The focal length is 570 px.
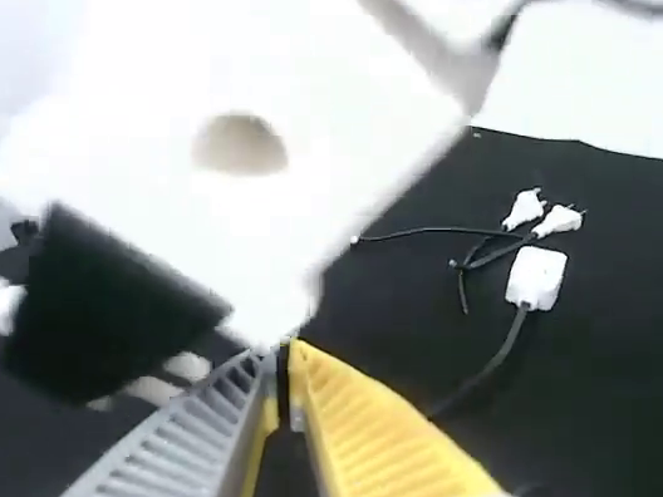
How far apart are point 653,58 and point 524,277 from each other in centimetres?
35.6

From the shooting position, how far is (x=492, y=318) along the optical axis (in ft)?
1.210

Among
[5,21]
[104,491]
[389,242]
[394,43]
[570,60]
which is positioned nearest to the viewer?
[394,43]

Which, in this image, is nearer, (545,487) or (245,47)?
(245,47)

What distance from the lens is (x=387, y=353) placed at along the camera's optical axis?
0.340 meters

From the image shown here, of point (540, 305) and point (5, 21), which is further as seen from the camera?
point (5, 21)

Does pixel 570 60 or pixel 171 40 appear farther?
pixel 570 60

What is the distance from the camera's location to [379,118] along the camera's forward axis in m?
0.064

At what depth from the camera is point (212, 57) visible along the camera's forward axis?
6.2 cm

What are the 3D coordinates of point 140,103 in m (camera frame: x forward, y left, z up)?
(0.065, 0.022, 0.017)

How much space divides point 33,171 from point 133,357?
0.107 feet

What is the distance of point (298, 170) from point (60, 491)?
257 millimetres

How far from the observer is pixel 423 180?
1.850ft

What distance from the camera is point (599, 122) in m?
0.641

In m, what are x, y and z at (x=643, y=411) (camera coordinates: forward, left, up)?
(0.299, -0.160, -0.084)

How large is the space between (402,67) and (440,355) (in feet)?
0.961

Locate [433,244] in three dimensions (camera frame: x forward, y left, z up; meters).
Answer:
(0.453, -0.081, 0.003)

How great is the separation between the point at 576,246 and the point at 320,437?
39.7 cm

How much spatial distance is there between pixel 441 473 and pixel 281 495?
19.1cm

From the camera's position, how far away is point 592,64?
622mm

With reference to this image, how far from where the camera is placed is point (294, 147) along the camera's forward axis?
66mm

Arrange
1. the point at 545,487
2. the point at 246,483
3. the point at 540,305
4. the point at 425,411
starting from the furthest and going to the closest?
the point at 540,305 > the point at 425,411 > the point at 545,487 > the point at 246,483

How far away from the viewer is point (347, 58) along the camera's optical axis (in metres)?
0.061
